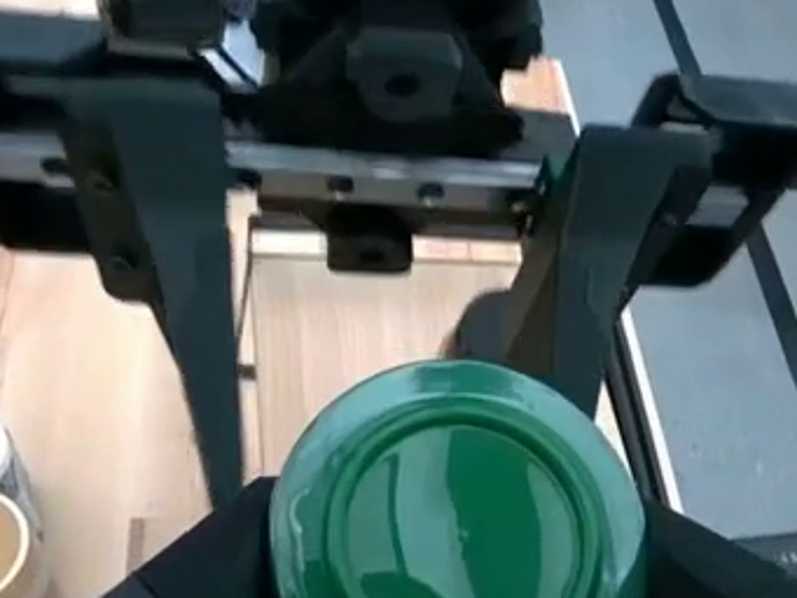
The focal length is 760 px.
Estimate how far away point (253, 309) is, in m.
0.41
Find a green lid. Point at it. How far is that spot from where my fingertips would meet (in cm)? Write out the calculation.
Where the fingertips would meet: at (452, 521), depth ≈ 10.9 cm
Green lid: at (459, 512), depth ≈ 8.7 cm
Forward = object depth - fingertip depth = 8.7 - 10.9 = -2.2 cm
Right of the fingertips ≈ -0.1 cm
Down from the fingertips ≈ -0.5 cm
Straight-line distance = √(forward² + right² + down²) = √((-2.2)² + (-0.1)² + (-0.5)²) = 2.3 cm
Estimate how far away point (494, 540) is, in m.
0.09
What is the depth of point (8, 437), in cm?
38.8
